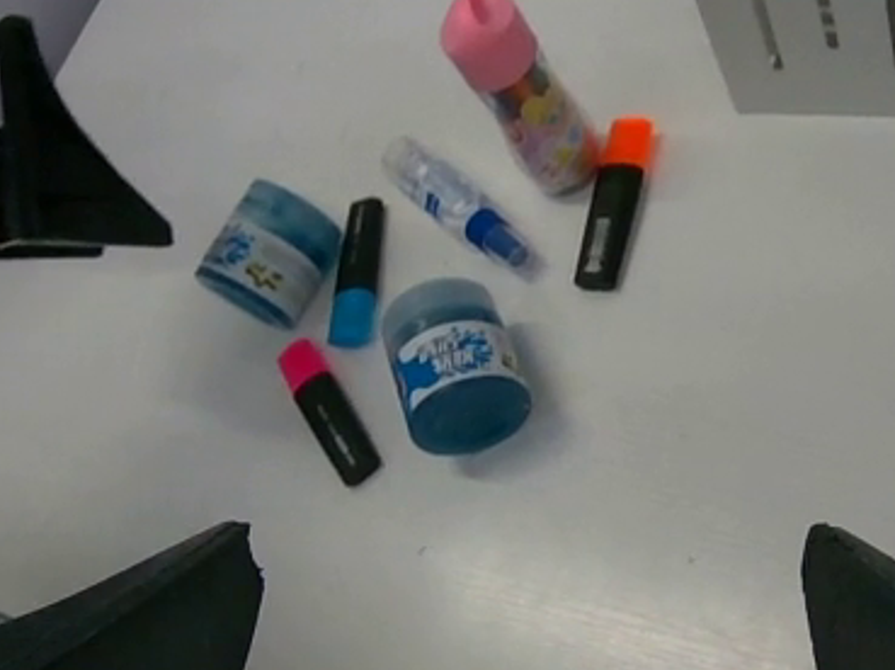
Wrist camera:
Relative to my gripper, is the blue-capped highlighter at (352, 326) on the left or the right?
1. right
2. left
2. left
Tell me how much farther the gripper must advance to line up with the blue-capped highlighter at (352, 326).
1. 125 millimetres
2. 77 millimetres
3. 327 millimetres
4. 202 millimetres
3. 327 millimetres
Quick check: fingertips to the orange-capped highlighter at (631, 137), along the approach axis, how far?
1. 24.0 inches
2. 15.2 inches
2. 15.2 inches
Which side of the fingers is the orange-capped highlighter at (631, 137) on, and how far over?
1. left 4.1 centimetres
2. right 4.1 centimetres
2. right 4.1 centimetres
